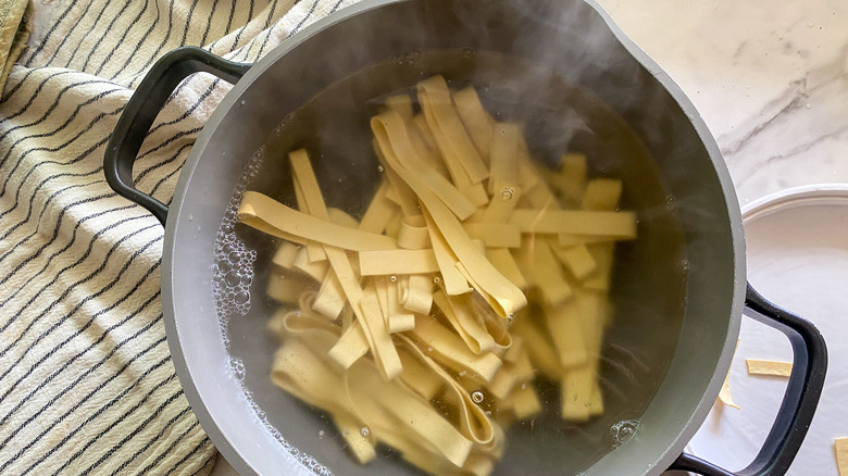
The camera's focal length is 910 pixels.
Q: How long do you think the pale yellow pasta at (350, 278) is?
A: roughly 11.5 cm
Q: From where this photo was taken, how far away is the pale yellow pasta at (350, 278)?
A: roughly 43.1 cm
